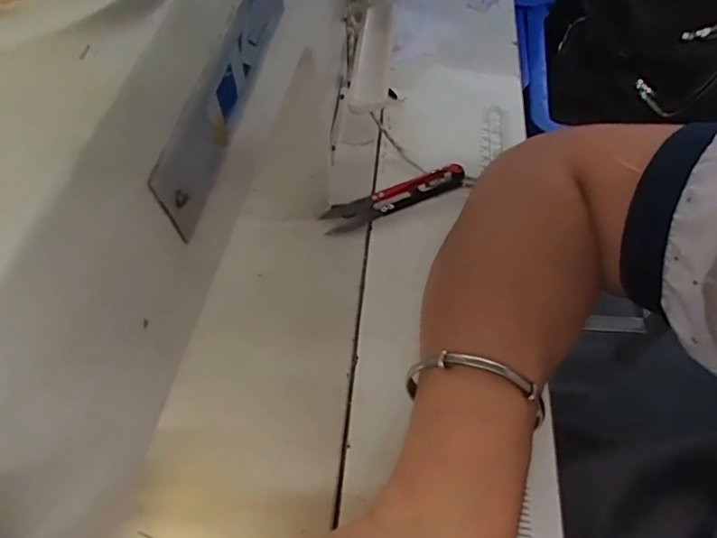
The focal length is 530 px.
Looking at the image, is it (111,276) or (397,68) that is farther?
(397,68)

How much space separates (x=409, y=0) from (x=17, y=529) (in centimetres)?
54.1

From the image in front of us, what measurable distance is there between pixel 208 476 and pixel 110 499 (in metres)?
0.159

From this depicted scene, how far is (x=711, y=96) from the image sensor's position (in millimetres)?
657

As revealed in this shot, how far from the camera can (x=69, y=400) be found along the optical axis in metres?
0.103

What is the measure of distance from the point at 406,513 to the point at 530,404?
0.241 ft

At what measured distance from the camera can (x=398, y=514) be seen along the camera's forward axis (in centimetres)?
20.8

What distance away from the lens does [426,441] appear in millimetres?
227

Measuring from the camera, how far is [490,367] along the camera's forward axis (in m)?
0.238

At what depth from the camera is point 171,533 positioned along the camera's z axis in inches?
10.26

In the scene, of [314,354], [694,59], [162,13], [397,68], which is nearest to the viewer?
[162,13]

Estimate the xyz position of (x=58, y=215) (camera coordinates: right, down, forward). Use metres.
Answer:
(-0.056, -0.010, 0.099)

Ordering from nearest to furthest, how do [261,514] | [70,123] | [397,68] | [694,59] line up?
1. [70,123]
2. [261,514]
3. [397,68]
4. [694,59]

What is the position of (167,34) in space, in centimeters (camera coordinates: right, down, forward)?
(-4.8, -5.8, 13.3)

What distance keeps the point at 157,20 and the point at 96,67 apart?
0.025m

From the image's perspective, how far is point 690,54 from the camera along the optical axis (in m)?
0.645

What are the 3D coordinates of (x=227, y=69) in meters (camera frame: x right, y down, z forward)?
(-0.038, -0.058, 0.155)

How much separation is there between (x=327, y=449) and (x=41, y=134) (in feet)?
0.743

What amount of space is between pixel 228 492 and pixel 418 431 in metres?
0.109

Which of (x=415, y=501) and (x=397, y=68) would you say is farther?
(x=397, y=68)

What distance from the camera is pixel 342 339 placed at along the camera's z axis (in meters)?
0.325

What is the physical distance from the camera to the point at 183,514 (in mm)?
265

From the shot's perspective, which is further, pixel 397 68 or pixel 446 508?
pixel 397 68
